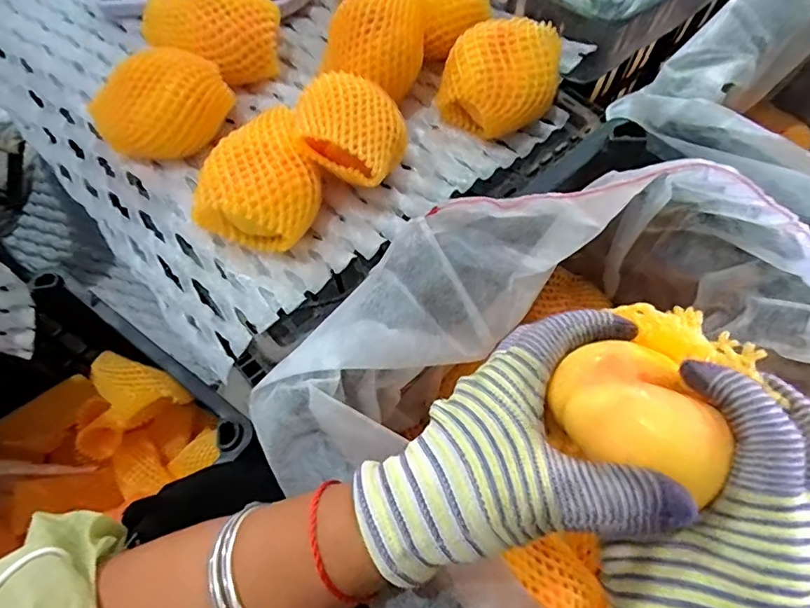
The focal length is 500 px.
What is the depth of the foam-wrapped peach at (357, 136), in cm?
40.1
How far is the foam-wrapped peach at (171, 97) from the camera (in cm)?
42.5
